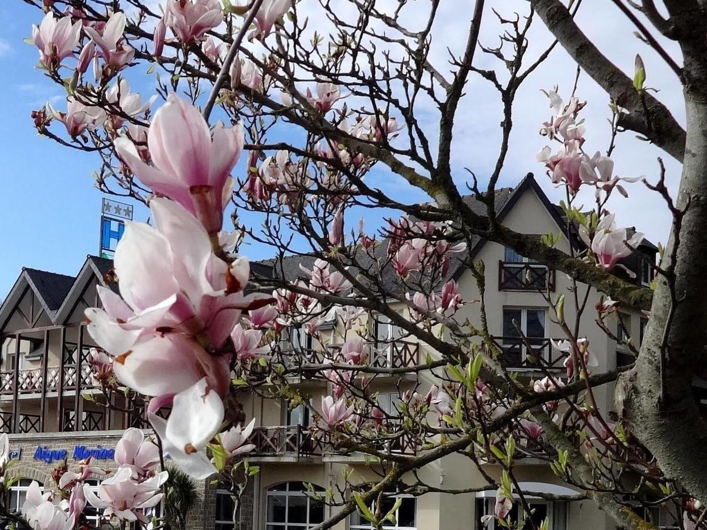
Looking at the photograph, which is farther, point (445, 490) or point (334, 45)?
point (334, 45)

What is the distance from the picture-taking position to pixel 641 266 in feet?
67.2

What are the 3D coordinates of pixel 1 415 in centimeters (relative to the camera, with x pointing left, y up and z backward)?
(1169, -503, -3402)

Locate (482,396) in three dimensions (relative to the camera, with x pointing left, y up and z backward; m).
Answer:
(-0.46, -0.47, -3.75)

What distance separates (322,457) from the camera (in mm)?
27226

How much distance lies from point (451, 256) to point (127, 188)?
2265 mm

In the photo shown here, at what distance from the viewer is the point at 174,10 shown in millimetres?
2595

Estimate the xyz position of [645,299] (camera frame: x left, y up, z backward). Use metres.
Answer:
(-0.78, -0.09, -2.85)

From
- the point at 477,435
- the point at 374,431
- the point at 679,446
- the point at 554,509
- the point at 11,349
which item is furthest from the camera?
the point at 11,349

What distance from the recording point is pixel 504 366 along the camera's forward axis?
10.3ft

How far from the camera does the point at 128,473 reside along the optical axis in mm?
2446

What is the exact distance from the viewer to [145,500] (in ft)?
8.13

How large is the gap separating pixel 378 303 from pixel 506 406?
2.96 feet

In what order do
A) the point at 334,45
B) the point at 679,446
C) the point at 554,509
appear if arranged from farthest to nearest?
1. the point at 554,509
2. the point at 334,45
3. the point at 679,446

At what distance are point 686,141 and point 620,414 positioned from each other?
727mm

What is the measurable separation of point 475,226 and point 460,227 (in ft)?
0.18

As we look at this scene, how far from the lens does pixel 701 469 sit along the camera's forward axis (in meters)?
1.94

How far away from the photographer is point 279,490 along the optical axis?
29173mm

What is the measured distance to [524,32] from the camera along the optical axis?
3215 mm

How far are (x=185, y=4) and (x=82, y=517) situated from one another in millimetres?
2509

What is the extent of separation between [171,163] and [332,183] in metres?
3.43

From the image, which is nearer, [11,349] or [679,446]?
[679,446]

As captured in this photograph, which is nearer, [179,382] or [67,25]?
[179,382]
